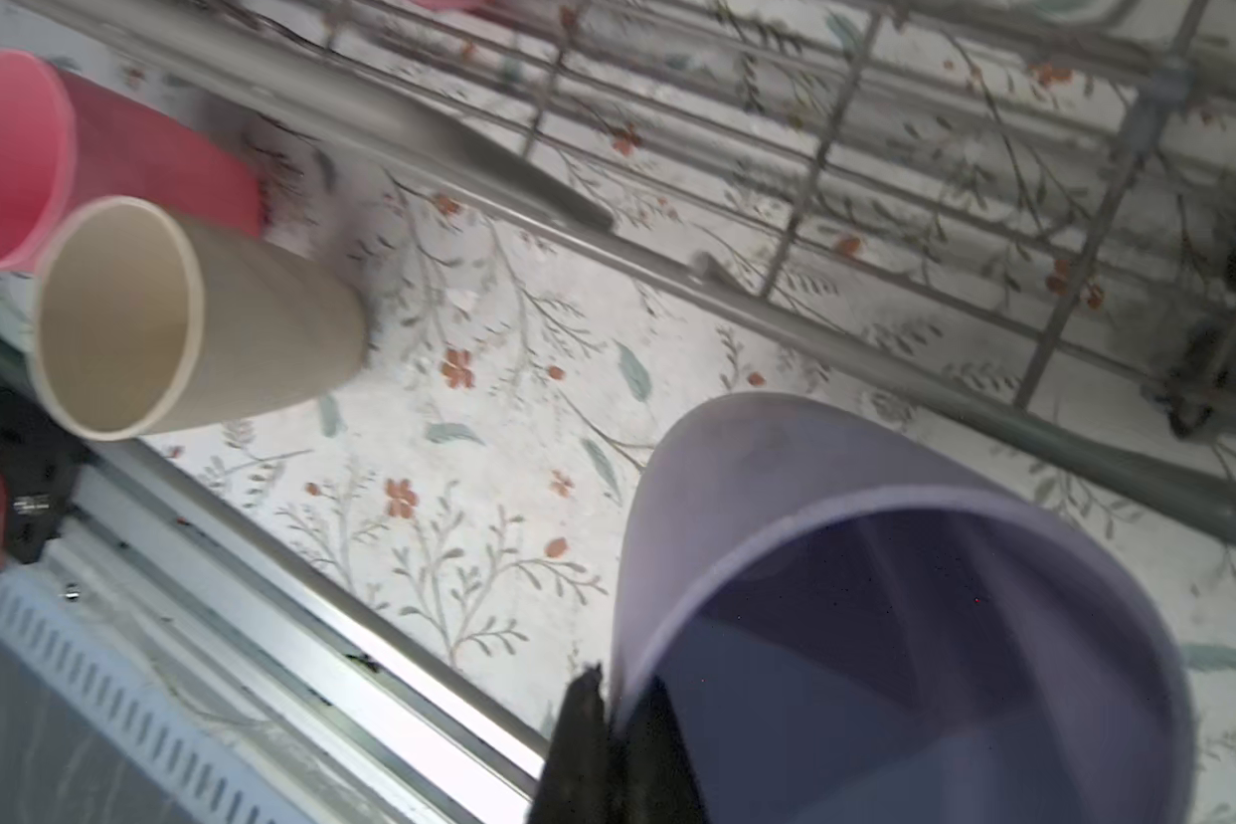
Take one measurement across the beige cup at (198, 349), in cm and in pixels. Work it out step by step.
Real size ≈ 6.9 cm
Edge pixels: (176, 214), (210, 423)
Apparent size = √((210 − 176)² + (423 − 214)²) = 212 px
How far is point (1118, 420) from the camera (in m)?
0.231
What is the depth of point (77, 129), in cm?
24.5
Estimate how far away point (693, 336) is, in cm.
27.6
